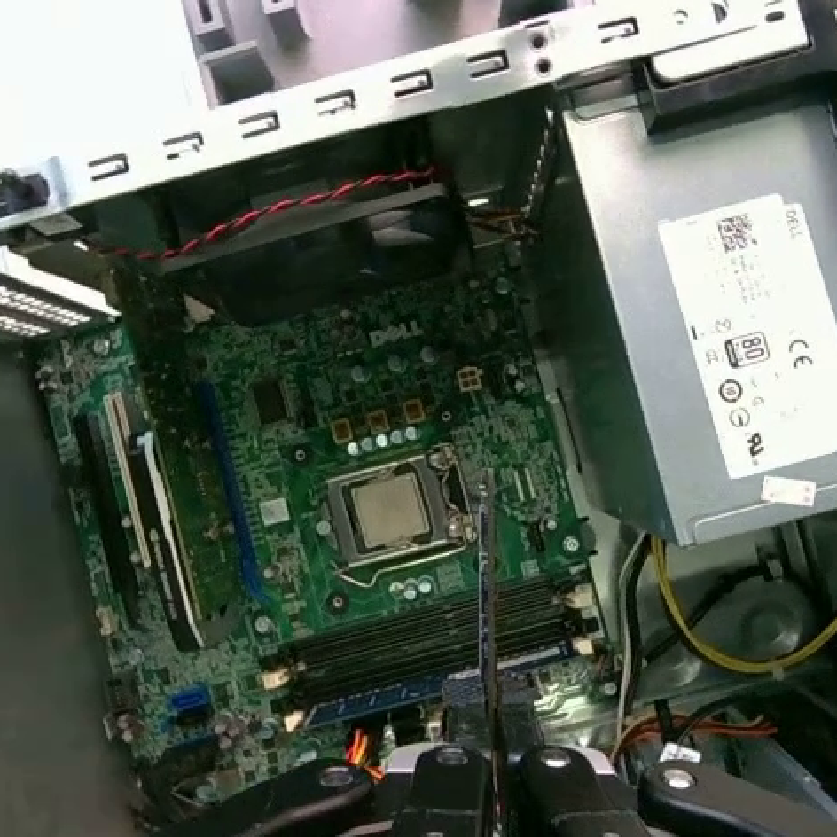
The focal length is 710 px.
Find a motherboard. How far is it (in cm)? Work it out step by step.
Position in the image: (273, 479)
Opposite edges: (87, 565), (555, 438)
Size in the image = √((555 − 87)² + (565 − 438)²) = 485 px
True size ≈ 24.2 cm
Depth = focal length × true size ÷ size in the image = 710 × 24.2 ÷ 485 = 35.4 cm
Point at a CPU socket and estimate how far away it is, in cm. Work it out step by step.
Position in the image: (399, 509)
Opposite edges: (333, 527), (465, 493)
Size in the image = √((465 − 333)² + (527 − 493)²) = 136 px
True size ≈ 6.6 cm
Depth = focal length × true size ÷ size in the image = 710 × 6.6 ÷ 136 = 34.5 cm
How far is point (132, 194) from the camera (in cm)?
19.9
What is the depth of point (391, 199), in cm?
20.7
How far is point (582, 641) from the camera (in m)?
0.326
